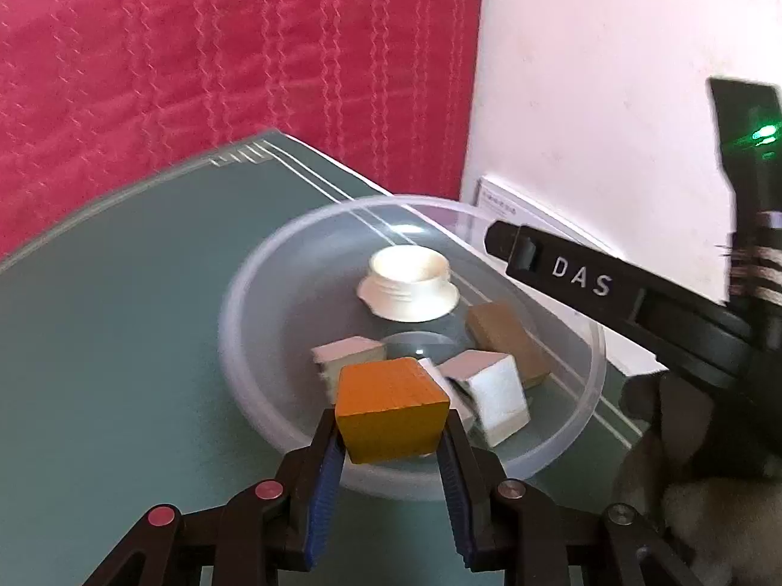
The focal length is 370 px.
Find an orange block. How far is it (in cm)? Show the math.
Location: (392, 412)
Edge pixels: (335, 418), (450, 400)
Apparent size = sqrt((450 - 335)**2 + (418 - 400)**2) = 116 px
Physical size ~ 3.1 cm
Depth = focal length * physical size / apparent size = 370 * 3.1 / 116 = 9.9 cm
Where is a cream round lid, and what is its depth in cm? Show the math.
Location: (407, 286)
Edge pixels: (359, 283), (453, 283)
Apparent size = 453 - 359 = 94 px
Physical size ~ 6.1 cm
Depth = focal length * physical size / apparent size = 370 * 6.1 / 94 = 24.0 cm
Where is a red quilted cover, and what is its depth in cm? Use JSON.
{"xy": [152, 51], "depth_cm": 30.9}
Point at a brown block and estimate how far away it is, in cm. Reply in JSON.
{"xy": [506, 340], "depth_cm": 21.1}
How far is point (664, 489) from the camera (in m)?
0.096
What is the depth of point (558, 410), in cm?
19.6
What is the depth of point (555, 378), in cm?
21.2
